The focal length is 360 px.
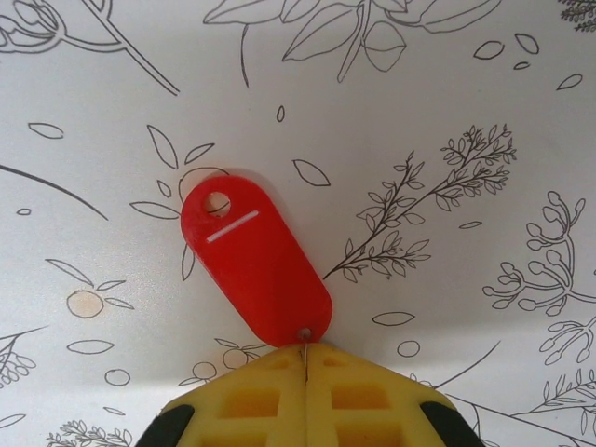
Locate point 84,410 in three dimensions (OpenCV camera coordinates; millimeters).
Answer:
(-59, 51, 99)

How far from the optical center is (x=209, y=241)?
0.085 meters

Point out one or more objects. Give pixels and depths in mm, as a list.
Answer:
- red-tagged key [256, 261]: 87 mm

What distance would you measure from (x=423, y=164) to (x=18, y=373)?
116mm

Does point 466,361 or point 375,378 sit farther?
point 466,361

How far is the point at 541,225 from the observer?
0.093 metres

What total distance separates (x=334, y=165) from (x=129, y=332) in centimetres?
6.7

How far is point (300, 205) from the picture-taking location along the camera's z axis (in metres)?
0.086

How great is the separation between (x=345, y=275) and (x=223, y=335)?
3.5cm

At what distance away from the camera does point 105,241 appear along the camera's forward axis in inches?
3.35

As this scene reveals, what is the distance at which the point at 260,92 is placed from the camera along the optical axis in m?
0.078

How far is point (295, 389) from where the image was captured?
6.8cm

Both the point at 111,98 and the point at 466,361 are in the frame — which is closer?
the point at 111,98

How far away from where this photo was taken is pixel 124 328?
9.2 centimetres

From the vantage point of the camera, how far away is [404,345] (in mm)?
101

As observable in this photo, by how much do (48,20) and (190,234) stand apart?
51 mm

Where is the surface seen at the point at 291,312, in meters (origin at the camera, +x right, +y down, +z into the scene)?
(-0.002, 0.023, 0.092)
